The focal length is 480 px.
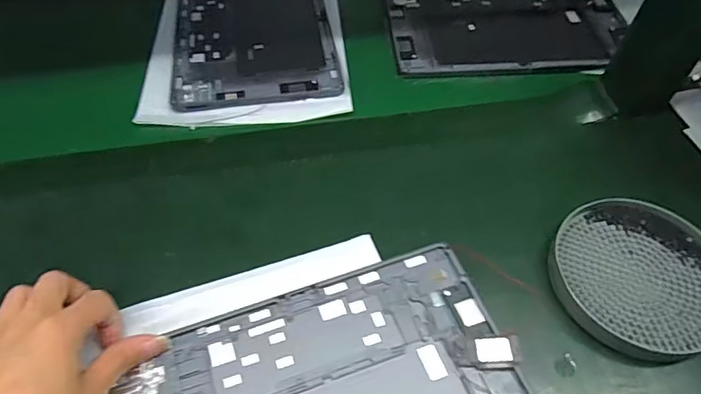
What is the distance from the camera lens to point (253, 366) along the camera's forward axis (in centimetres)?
31.0

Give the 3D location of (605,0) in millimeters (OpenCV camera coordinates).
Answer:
(289, -224, 568)

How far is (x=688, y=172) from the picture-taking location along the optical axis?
42.5cm

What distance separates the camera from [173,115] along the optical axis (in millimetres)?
442

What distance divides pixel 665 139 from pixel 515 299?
228 millimetres

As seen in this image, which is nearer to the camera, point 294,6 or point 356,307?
point 356,307

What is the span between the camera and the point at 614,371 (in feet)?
1.051

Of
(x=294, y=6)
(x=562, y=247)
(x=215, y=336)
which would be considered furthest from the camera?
(x=294, y=6)

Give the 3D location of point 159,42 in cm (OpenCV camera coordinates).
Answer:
(-20.6, -16.6, 50.9)

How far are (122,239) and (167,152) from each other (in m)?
0.088

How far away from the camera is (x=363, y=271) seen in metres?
0.351

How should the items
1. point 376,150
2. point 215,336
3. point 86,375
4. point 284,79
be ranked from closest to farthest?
point 86,375, point 215,336, point 376,150, point 284,79

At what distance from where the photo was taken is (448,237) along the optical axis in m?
0.368

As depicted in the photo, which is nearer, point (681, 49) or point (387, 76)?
point (681, 49)

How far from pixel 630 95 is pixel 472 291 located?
246 mm

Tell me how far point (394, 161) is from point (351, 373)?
0.177 meters

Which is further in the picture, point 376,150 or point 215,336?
point 376,150

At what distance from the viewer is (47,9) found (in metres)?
1.481

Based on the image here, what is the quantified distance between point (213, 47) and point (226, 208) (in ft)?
0.704

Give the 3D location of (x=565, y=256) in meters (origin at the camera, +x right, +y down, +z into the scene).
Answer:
(0.155, 0.043, 0.359)

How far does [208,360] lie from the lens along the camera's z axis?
31.0cm

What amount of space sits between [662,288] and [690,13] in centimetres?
20.1

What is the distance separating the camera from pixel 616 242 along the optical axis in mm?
369
